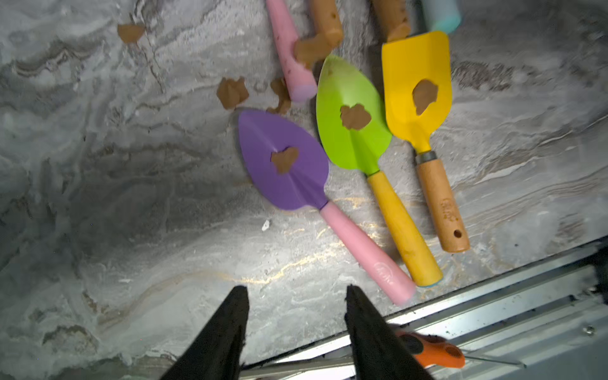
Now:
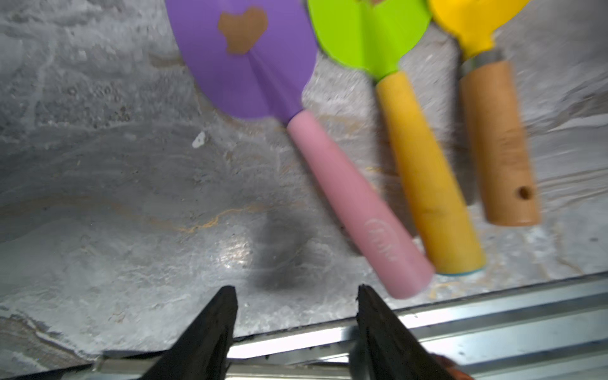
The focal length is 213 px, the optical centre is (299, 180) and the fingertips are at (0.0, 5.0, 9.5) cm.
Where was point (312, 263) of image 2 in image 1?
[344, 289]
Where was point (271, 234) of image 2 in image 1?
[317, 275]
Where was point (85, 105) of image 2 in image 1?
[195, 216]
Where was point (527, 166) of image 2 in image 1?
[457, 218]
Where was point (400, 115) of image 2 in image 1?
[383, 198]
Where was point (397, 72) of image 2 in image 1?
[378, 172]
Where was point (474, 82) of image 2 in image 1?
[422, 171]
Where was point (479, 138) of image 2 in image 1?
[430, 203]
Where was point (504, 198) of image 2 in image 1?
[448, 237]
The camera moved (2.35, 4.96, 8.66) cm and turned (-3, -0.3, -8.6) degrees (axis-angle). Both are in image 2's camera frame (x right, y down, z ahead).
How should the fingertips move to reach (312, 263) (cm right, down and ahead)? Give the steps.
In image 1: (344, 289)
Lens distortion: small, but non-square pixels can throw off triangulation
Estimated depth ≈ 13.8 cm
Right of the camera ≈ 0.9 cm
Down from the camera ≈ 5.1 cm
From the fingertips = (right, down, depth) − fingertips = (0.9, 5.1, 13.8) − (0.0, 5.0, 9.5) = (0.9, 0.1, 4.3) cm
Is that point where the fingertips would close? no
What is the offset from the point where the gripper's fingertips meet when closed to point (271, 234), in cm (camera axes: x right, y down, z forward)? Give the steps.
In image 1: (317, 275)
Lens distortion: small
With the camera's turn undone = (317, 275) rotated by (3, 0.3, 8.6) degrees = (304, 264)
Disparity in x = 304 − 271 = 33 px
Pixels from centre = 304 − 299 = 5 px
Depth = (focal length × move right − pixels from centre × move ahead) / disparity = (213 × 2.35 − 5 × 8.66) / 33 = (500.55 − 43.3) / 33 = 457.25 / 33 = 13.9 cm
Right of the camera ≈ -1.8 cm
Down from the camera ≈ 3.3 cm
From the fingertips = (right, down, depth) − fingertips = (-1.8, 3.3, 13.9) − (0.0, 5.0, 9.5) = (-1.8, -1.7, 4.4) cm
Is that point where the fingertips would close? no
